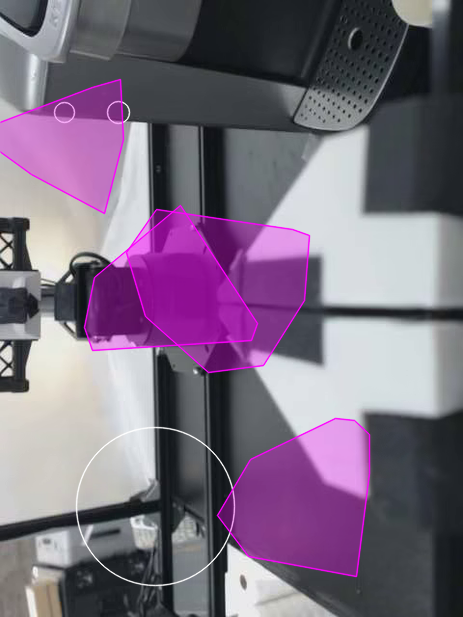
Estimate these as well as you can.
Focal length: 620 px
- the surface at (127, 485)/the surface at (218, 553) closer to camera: surface at (218, 553)
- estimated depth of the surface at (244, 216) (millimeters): 749
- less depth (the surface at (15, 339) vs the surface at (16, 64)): surface at (16, 64)
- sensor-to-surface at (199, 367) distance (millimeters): 808
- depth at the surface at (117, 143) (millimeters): 1075
